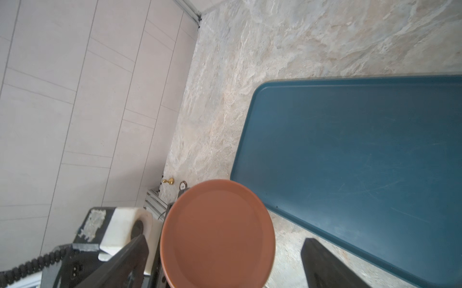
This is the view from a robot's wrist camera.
Distance the end effector must still advance to come level with the blue tray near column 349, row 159? Roughly is fine.
=> 7 in
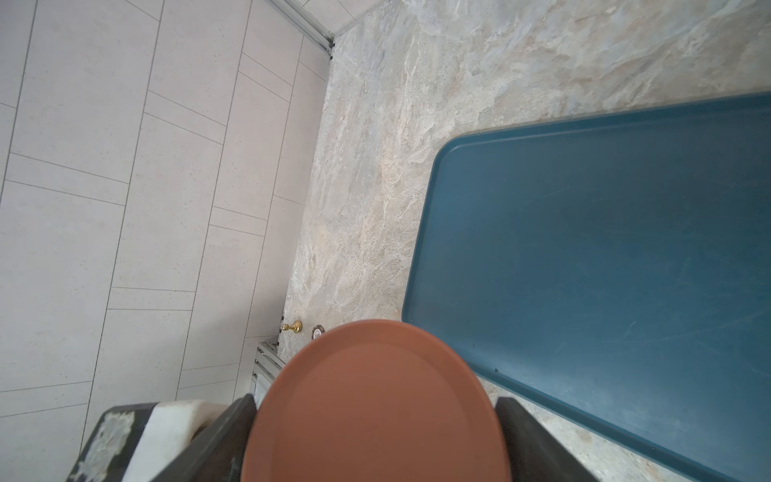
Distance the end effector must still advance to come level with the blue tray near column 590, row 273? Roughly is fine.
=> 6 in
